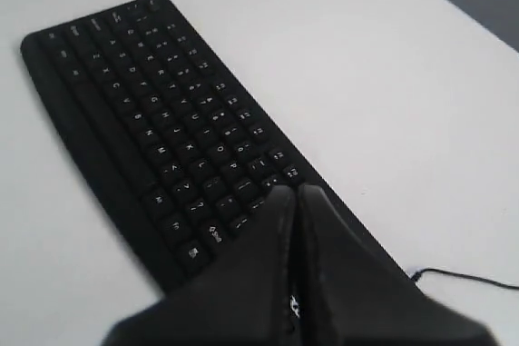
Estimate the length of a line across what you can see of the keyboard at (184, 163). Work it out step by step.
Real size ≈ 14.7 cm
Endpoints: (114, 223), (256, 103)
Size in pixels = √((256 - 114)² + (223 - 103)²) = 186 px
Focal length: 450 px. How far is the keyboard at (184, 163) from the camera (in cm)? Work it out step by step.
Distance = focal length · real size / size in pixels = 450 · 14.7 / 186 = 35.6 cm
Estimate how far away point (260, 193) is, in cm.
33.7
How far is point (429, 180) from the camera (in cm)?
40.7
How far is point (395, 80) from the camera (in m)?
0.476
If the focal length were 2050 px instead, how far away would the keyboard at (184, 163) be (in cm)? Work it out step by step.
Distance = focal length · real size / size in pixels = 2050 · 14.7 / 186 = 162.0 cm
